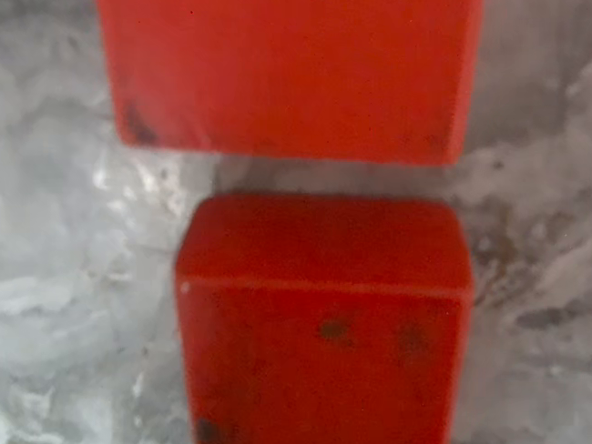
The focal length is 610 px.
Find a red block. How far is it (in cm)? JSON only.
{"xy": [327, 289], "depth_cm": 5.9}
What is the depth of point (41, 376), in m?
0.090
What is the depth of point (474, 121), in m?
0.065
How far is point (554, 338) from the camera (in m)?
0.078
